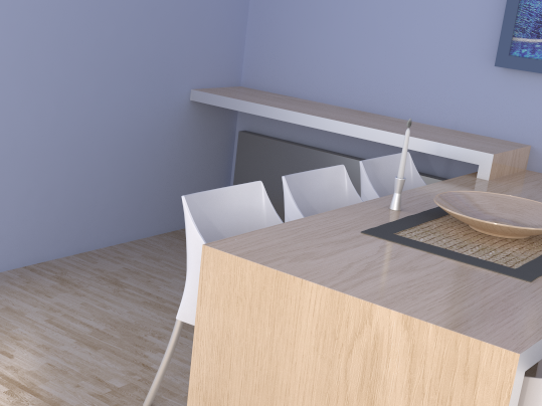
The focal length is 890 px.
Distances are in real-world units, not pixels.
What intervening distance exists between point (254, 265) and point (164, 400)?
885 millimetres

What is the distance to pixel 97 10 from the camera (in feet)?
14.4

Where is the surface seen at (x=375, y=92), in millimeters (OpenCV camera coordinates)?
(568, -598, 4940)

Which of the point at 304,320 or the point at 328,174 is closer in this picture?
the point at 304,320

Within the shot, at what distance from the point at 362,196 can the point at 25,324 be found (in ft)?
5.06

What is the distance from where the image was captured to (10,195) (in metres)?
4.22

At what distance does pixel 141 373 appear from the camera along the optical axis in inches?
134

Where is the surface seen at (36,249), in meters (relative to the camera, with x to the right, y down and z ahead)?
(-1.18, 0.23, 4.43)

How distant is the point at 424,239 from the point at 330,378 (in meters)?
0.75

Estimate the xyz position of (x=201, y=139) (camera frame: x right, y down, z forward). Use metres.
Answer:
(-0.41, -0.38, 5.29)

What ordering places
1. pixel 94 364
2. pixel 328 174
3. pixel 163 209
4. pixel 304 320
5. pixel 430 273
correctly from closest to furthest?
pixel 304 320
pixel 430 273
pixel 94 364
pixel 328 174
pixel 163 209

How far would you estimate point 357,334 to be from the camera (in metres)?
2.42

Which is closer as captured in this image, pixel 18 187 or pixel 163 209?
pixel 18 187

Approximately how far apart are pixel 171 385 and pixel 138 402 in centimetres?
19

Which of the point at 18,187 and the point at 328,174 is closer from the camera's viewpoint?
the point at 328,174

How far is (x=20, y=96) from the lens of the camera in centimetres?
414

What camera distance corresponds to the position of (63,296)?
4.07m

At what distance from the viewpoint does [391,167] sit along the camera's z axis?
416 centimetres

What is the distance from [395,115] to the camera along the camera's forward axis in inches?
192

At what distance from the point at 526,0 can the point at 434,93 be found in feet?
2.17

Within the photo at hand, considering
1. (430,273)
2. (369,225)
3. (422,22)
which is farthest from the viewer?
(422,22)

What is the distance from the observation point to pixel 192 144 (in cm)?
523

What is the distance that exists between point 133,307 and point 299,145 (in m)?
1.61
